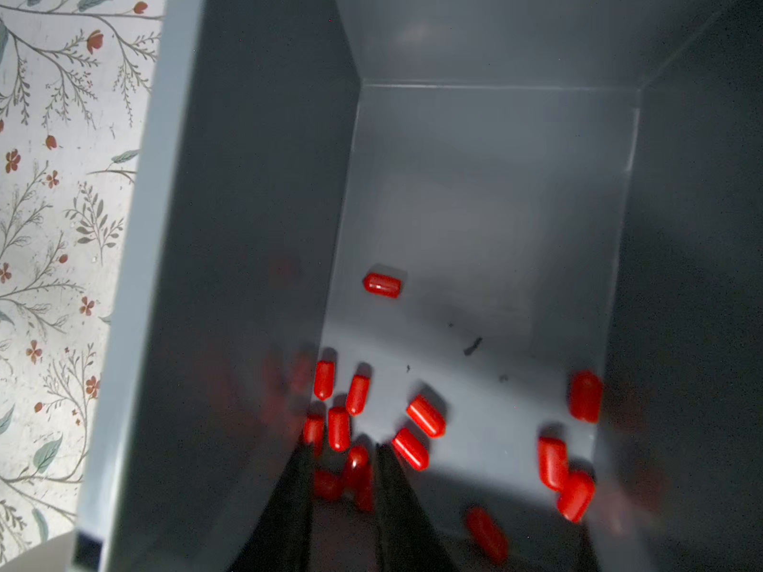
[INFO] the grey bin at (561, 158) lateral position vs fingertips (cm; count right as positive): +9.8
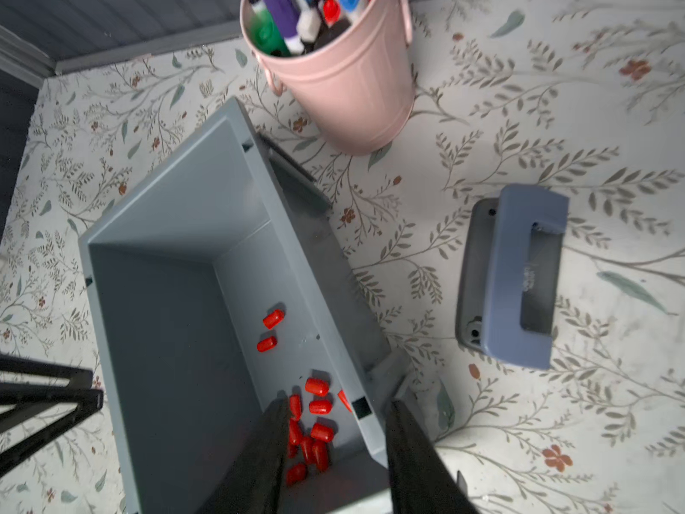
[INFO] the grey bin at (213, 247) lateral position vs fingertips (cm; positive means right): -12.3
